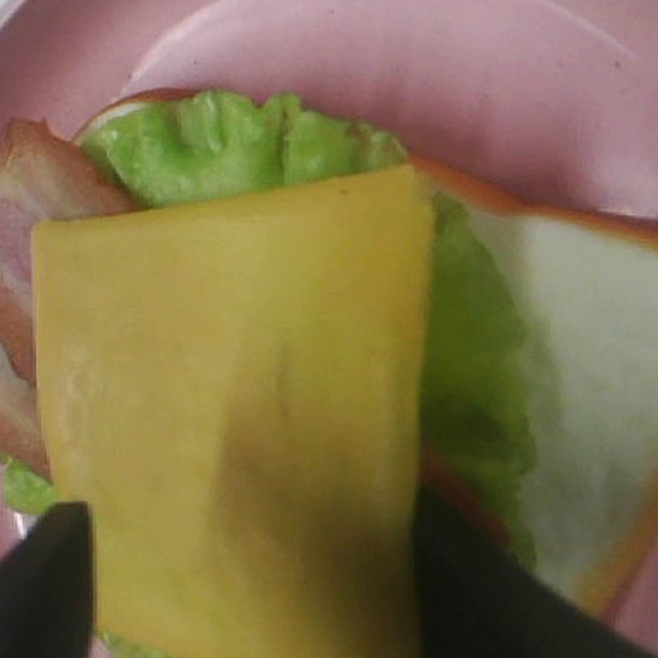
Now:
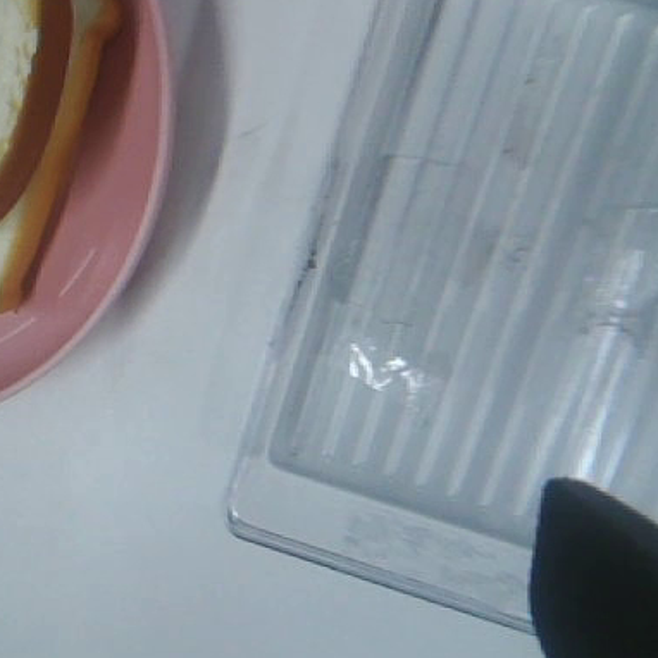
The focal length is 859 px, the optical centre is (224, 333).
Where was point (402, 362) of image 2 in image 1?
out of view
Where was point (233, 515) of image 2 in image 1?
out of view
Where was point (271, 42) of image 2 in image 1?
out of view
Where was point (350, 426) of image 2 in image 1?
out of view
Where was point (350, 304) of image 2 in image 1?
out of view
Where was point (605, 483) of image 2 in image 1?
out of view
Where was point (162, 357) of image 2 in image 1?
out of view
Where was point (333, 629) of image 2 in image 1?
out of view
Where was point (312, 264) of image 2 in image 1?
out of view
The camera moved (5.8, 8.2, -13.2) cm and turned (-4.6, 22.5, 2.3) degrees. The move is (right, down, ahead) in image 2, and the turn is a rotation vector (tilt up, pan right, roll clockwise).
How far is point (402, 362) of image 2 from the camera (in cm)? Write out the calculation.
Same point in image 1: out of view, so can't triangulate
Estimated depth ≈ 28.8 cm
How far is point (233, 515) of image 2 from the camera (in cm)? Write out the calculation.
Same point in image 1: out of view, so can't triangulate
Estimated depth ≈ 30.8 cm
